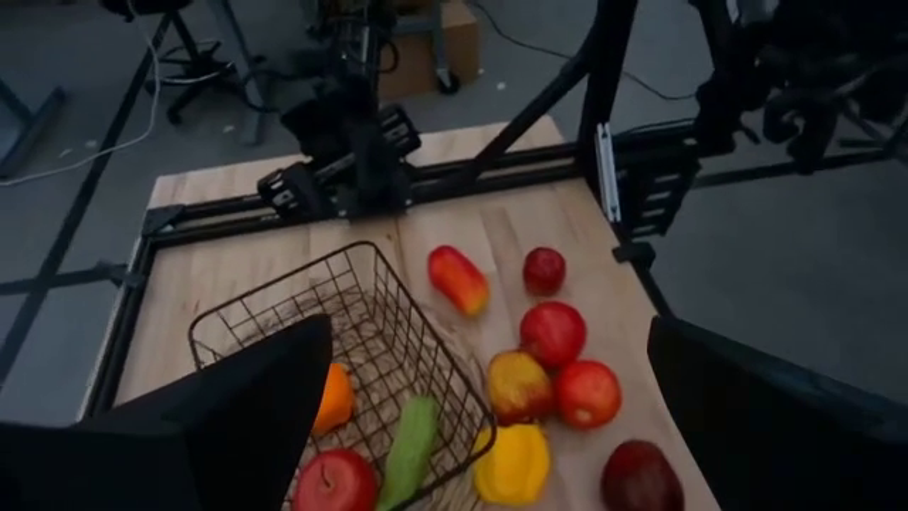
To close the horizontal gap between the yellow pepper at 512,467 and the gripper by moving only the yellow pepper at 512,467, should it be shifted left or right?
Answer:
Left.
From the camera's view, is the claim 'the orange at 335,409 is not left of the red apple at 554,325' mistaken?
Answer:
Yes.
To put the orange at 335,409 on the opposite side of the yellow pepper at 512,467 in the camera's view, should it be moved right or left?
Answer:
Right.
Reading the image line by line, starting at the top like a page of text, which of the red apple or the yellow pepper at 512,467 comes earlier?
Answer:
The red apple.
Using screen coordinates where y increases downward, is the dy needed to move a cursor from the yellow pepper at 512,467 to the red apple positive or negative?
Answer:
Negative.
